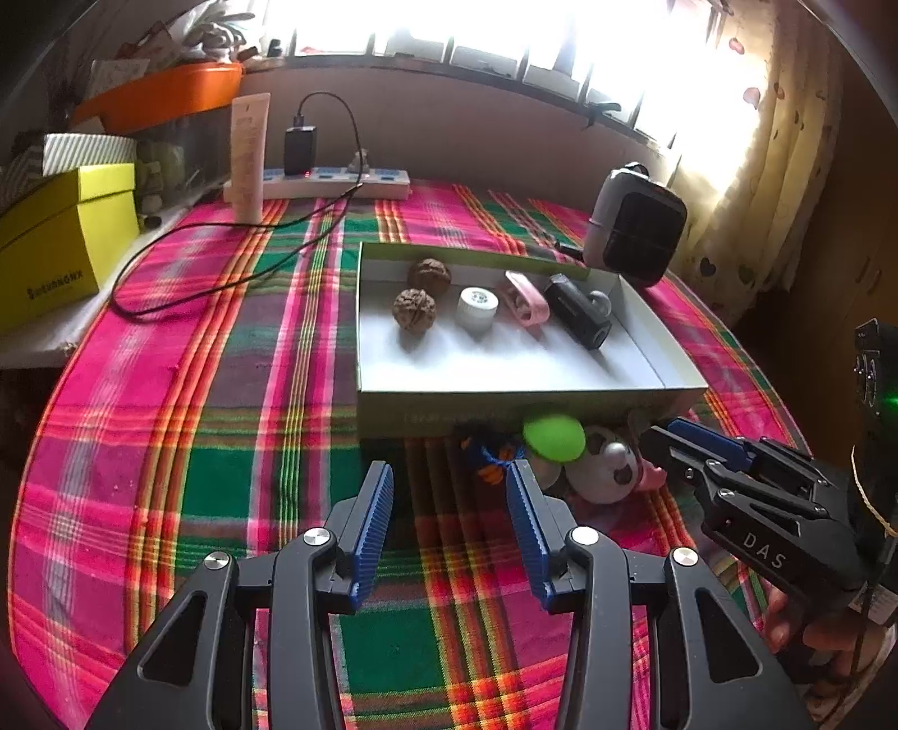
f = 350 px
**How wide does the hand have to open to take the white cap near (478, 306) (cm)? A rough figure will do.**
I'd say 3 centimeters.

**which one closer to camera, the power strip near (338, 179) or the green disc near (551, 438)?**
The green disc is closer to the camera.

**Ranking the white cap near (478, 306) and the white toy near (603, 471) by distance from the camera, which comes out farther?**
The white cap is further.

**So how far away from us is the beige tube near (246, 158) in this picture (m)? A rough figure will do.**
Around 0.25 meters.

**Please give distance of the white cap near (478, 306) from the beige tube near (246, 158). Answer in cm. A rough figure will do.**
The distance is about 28 centimeters.

